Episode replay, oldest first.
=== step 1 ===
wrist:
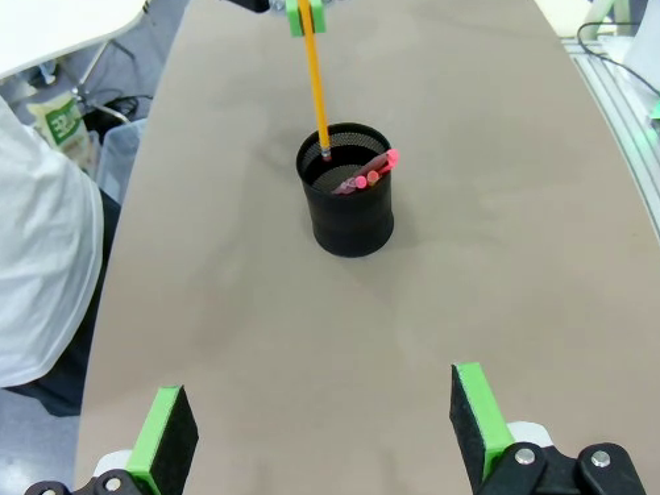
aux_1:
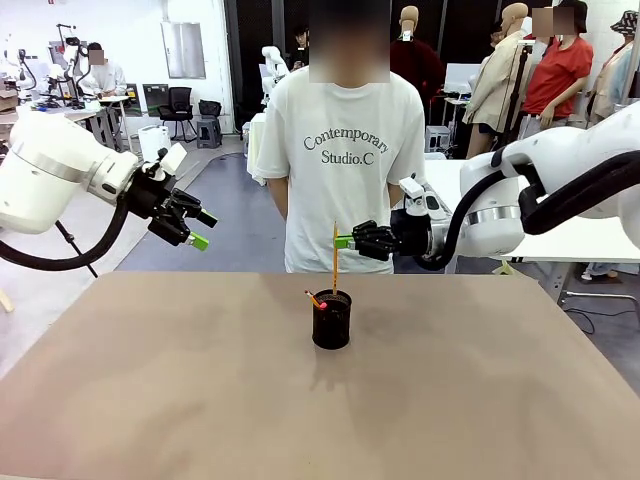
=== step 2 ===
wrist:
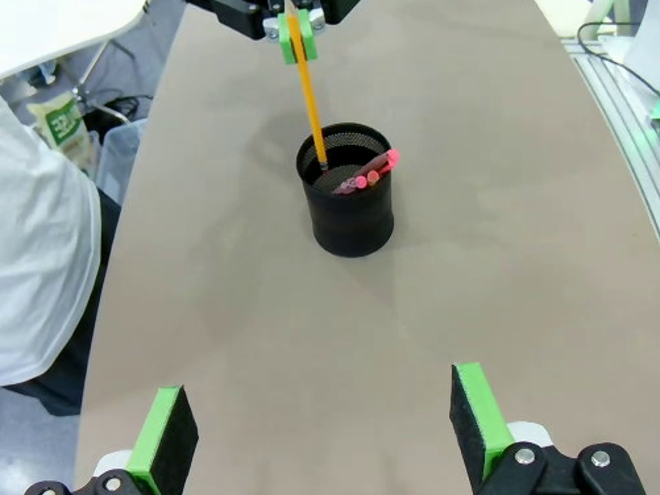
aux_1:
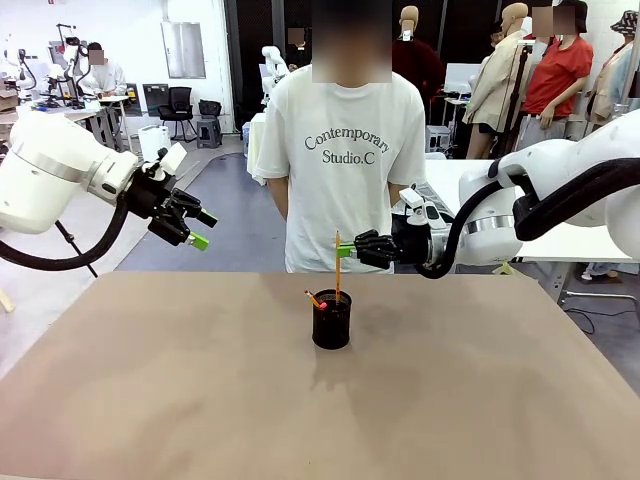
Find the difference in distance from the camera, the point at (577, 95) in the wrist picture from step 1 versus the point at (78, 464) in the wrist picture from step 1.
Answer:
It's 16.3 cm farther away.
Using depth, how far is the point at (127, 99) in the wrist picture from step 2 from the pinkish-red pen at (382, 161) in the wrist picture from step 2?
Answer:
Around 208.9 cm, point to point.
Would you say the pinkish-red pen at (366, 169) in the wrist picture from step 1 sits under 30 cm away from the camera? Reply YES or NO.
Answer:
NO
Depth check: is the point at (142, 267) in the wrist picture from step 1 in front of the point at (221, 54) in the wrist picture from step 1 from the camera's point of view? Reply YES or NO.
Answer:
YES
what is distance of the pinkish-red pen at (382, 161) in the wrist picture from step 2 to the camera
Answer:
Approximately 37.7 cm.
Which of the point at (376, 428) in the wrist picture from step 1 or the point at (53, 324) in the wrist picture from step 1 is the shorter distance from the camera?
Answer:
Closer: the point at (376, 428) in the wrist picture from step 1
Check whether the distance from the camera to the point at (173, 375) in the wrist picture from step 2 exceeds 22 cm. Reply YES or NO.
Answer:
YES
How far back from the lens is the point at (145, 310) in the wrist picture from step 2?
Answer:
I'd say 46.1 cm.
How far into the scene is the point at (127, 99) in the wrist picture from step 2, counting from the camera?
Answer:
About 208.4 cm from the camera.
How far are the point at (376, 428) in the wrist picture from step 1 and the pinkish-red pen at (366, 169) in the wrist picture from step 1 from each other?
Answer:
About 21.3 cm, straight-line.
